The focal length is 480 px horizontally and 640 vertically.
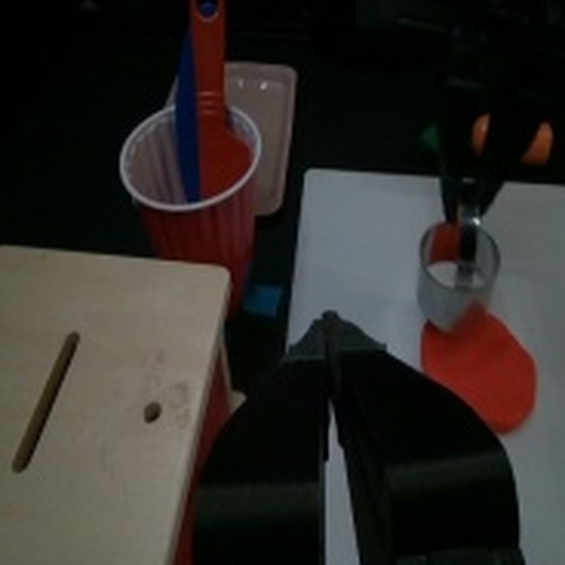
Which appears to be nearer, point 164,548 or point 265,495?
point 265,495

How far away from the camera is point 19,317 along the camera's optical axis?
254mm

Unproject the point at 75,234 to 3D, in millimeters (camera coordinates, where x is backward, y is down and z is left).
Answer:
(-452, -33, 189)

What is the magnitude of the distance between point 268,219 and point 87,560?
27.8 cm

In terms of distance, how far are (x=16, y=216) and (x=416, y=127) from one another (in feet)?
1.320

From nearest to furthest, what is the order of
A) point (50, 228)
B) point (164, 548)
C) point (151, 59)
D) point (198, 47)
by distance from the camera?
point (164, 548) → point (198, 47) → point (50, 228) → point (151, 59)

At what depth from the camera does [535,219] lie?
0.420 metres

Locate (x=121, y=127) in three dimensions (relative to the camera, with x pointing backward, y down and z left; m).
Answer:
(-0.538, -0.128, 0.176)

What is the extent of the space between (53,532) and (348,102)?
0.434 metres

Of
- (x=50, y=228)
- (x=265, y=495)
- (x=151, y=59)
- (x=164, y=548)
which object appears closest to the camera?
(x=265, y=495)

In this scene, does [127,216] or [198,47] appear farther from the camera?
[127,216]

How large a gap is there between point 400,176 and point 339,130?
8.5 centimetres

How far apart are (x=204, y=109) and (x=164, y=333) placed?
0.471ft

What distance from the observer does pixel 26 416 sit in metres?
0.224

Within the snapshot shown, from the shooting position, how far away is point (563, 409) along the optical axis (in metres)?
0.323

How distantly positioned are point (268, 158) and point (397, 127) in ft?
0.464

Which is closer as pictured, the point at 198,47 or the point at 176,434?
the point at 176,434

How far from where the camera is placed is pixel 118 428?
0.218 metres

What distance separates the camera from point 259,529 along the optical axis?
0.234 ft

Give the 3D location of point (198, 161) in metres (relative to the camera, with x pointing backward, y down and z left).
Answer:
(-0.347, -0.065, 0.060)

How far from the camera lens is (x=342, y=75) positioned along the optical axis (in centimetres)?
56.1

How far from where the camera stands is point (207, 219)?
306mm

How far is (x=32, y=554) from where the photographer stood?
194 mm
